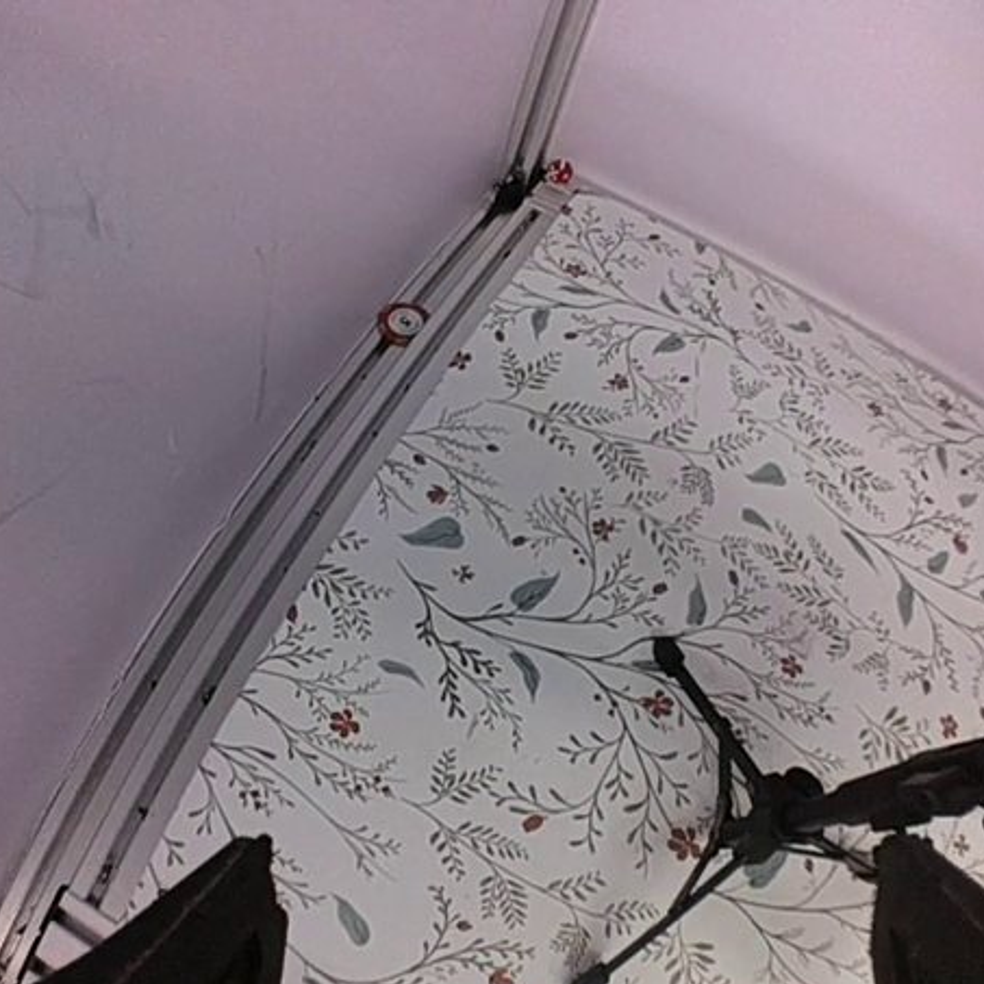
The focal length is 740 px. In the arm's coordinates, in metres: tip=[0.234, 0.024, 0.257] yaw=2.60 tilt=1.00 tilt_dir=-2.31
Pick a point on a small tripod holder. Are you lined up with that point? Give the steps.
Small tripod holder: at (939, 783)
Going straight down, the gripper lands at: (415, 891)
Gap right in the image ≈ 0.138 m
Gap up in the image ≈ 0.025 m
Image right, in the arm's axes = (cos(yaw), sin(yaw)) = (cos(2.60), sin(2.60)) = (-0.857, 0.516)
Image up, in the arm's axes = (-sin(yaw), cos(yaw)) = (-0.516, -0.857)
Move = gap right × image right + gap up × image up = 0.138 × (-0.857, 0.516) + 0.025 × (-0.516, -0.857) = (-0.131, 0.050) m
Goal = tip + move = (0.234, 0.024) + (-0.131, 0.050) = (0.103, 0.074) m
Length of the move = √((-0.131)² + 0.050²) = 0.140 m
Lined up (within 0.02 m)? 0.140 ≥ 0.02, so no
